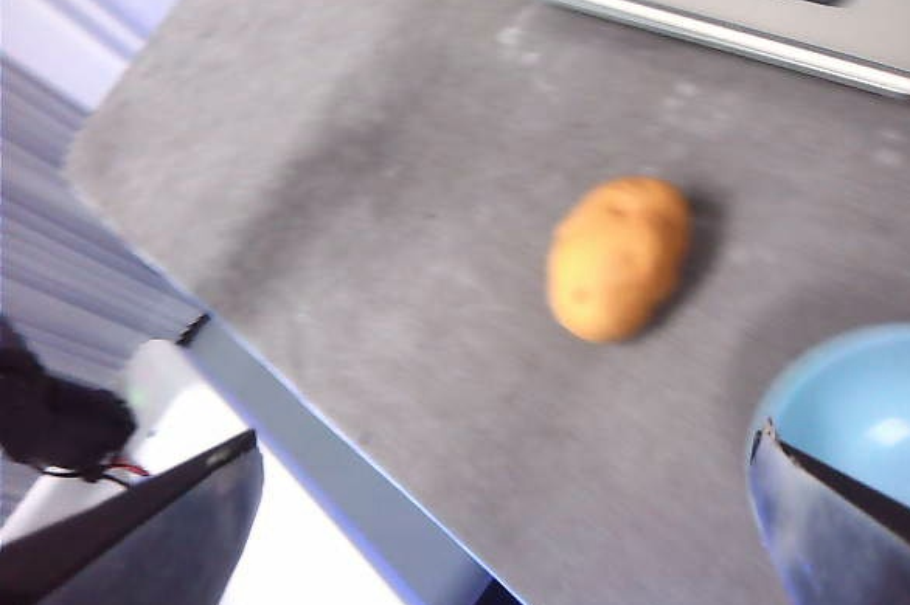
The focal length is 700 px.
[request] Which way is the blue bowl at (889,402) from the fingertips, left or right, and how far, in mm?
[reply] For the blue bowl at (889,402): 170 millimeters to the right.
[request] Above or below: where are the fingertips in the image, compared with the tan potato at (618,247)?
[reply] In the image, the fingertips are below the tan potato at (618,247).
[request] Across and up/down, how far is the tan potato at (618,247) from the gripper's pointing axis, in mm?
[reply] In the gripper frame, pointing the fingers straight at the tan potato at (618,247) calls for a shift of 56 millimeters to the right and 24 millimeters down.
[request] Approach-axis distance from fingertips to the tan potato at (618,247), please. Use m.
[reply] Looks like 0.225 meters.
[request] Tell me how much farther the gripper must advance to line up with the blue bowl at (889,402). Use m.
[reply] Approx. 0.163 meters.
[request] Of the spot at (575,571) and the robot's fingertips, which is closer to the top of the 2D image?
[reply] The robot's fingertips are nearer the top of the 2D image than the spot at (575,571).
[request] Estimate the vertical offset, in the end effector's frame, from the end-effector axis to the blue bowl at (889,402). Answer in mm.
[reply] The TCP, moving up or down in the end effector's frame to center on the blue bowl at (889,402), needs to go 78 millimeters down.
